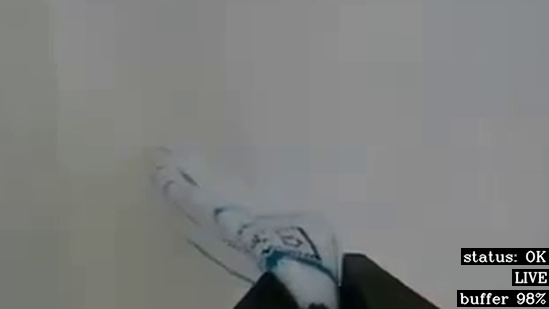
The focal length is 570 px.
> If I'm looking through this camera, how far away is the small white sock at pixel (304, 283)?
~3.4in
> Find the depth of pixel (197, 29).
~9.0in
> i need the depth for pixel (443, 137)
~9.8in
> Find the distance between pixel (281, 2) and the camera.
~9.0in
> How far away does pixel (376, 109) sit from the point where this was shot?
~9.6in
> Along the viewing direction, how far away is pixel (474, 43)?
~9.5in
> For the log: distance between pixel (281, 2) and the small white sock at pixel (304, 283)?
~6.4in
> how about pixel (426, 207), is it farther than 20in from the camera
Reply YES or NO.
NO
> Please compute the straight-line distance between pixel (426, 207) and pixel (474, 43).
~2.9in
